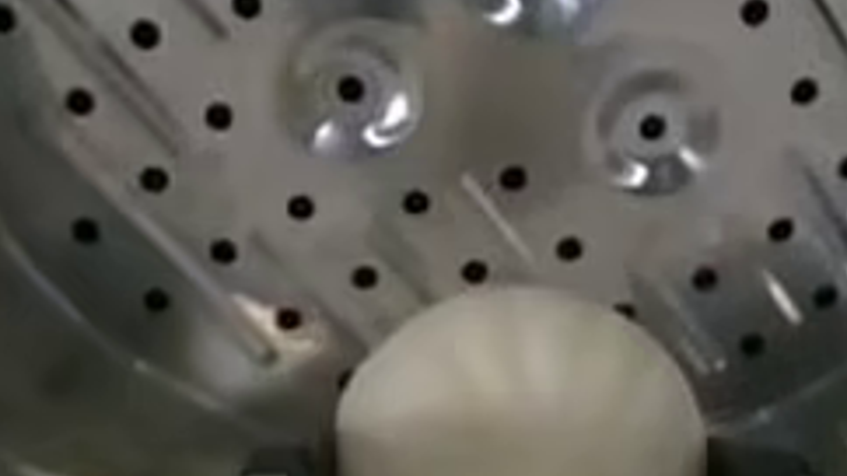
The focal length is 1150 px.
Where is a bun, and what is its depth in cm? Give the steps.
Location: (512, 428)
Opposite edges: (337, 430), (705, 430)
Size in pixels = 705 - 337 = 368 px
True size ≈ 7.3 cm
Distance = focal length · true size / size in pixels = 1150 · 7.3 / 368 = 22.8 cm
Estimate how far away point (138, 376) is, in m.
0.29
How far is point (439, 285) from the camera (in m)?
0.29
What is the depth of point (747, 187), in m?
0.28
